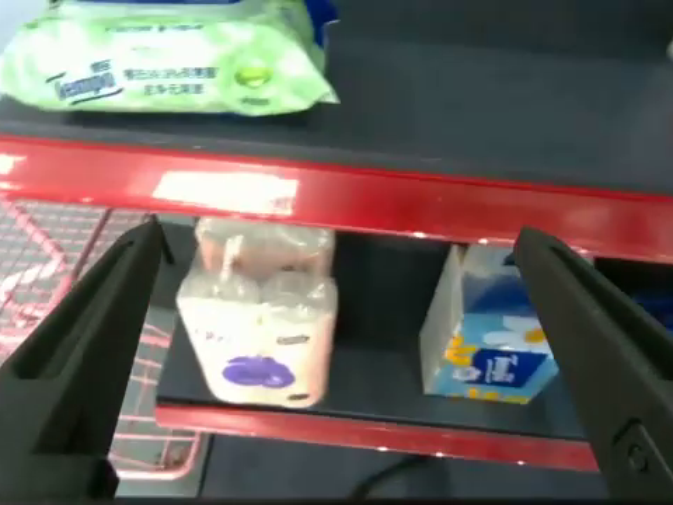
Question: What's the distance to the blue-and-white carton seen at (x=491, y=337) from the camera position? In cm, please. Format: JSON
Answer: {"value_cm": 49.3}

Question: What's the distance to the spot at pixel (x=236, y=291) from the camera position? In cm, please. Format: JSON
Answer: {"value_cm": 47.7}

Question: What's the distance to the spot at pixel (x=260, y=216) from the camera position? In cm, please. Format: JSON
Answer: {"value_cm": 27.8}

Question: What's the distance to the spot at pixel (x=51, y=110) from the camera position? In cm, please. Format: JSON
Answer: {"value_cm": 28.3}

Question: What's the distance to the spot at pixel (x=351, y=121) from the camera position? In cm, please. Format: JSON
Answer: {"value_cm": 29.1}

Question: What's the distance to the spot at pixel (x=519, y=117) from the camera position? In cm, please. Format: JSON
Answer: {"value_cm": 30.7}

